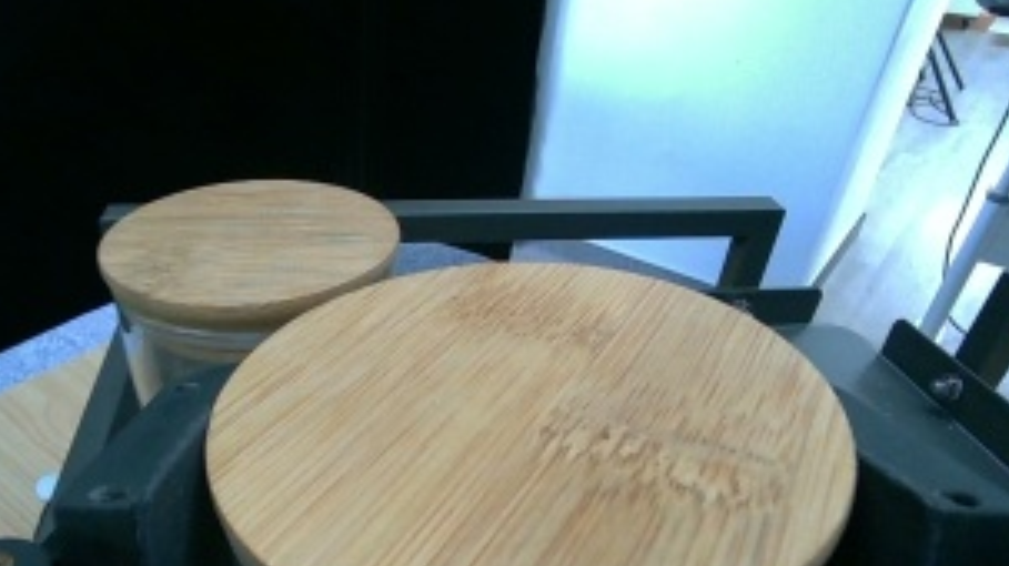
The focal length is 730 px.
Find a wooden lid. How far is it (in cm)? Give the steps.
Position in the image: (534, 457)
Opposite edges: (211, 469), (854, 469)
Size in pixels = 854 - 211 = 643 px
Real size ~ 6.1 cm
Distance from the camera = focal length * real size / size in pixels = 730 * 6.1 / 643 = 6.9 cm
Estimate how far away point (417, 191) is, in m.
1.448
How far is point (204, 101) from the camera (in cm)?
112.0
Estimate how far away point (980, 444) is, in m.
0.220
